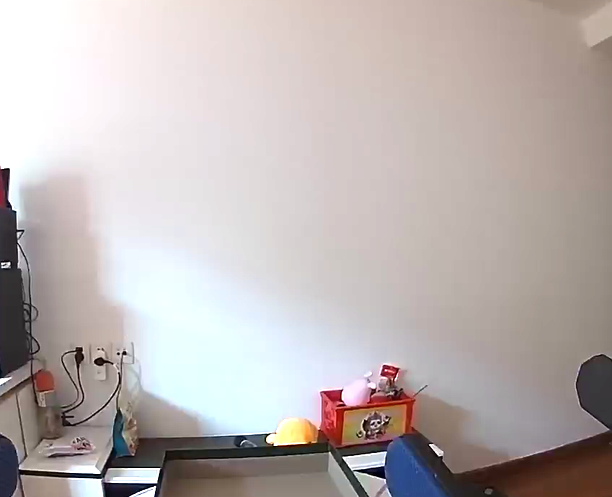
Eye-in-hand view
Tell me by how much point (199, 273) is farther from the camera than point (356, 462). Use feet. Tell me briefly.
0.9ft farther.
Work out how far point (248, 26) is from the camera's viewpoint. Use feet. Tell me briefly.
Looks like 5.9ft.
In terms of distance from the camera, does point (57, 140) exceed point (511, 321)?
No
